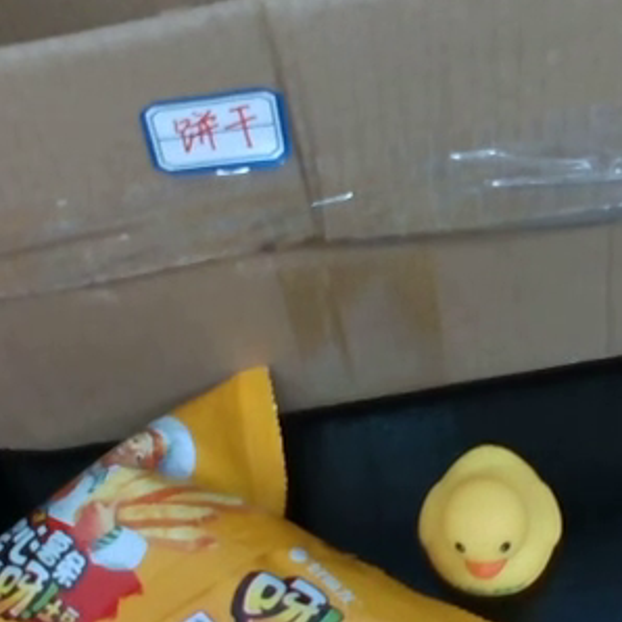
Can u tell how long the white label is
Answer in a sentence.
Tip to tip, the white label measures about 3.7 centimetres.
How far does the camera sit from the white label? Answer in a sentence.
The scene depth at the white label is 34.9 centimetres.
